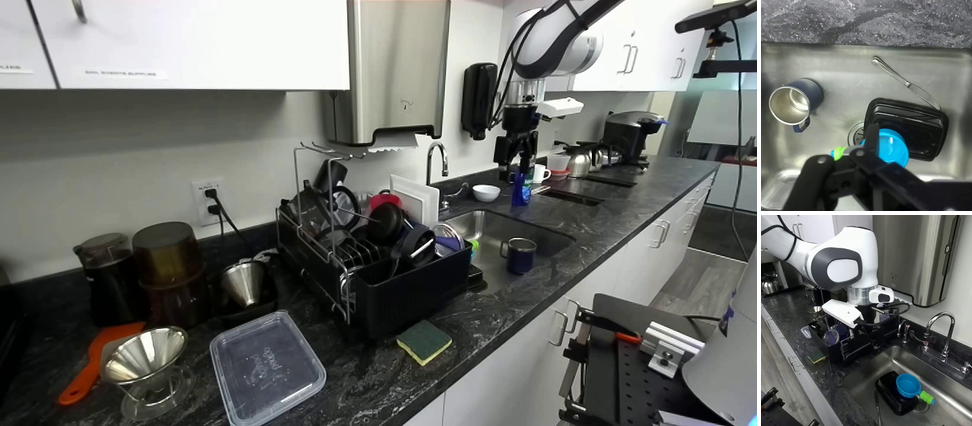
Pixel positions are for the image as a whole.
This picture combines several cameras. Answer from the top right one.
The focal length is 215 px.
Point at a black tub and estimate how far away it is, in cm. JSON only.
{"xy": [913, 131], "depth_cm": 53.9}
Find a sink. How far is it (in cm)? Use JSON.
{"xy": [843, 75], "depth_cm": 54.3}
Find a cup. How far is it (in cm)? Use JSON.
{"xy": [814, 93], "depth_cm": 50.9}
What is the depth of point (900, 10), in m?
0.36
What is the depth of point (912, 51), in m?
0.52
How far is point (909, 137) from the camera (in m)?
0.54
